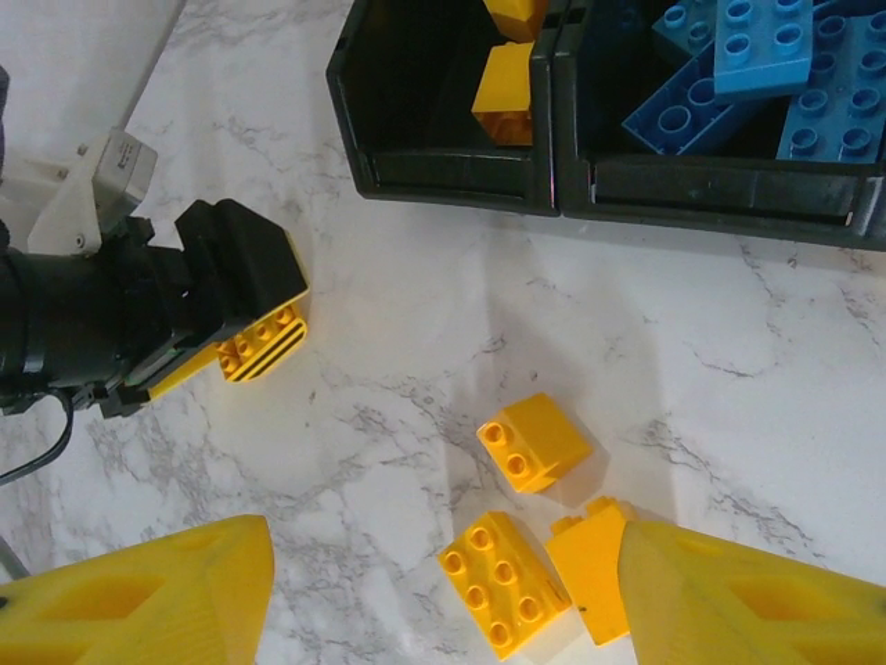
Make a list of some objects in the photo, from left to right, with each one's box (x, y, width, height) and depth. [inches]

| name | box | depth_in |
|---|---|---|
| black plastic bin | [327, 0, 242, 215] | 11.8 |
| black plastic bin | [554, 0, 332, 251] | 8.8 |
| blue toy brick | [623, 43, 141, 112] | 9.1 |
| blue toy brick | [653, 0, 64, 66] | 9.5 |
| blue toy brick | [714, 0, 99, 103] | 7.8 |
| blue toy brick | [778, 11, 108, 152] | 8.0 |

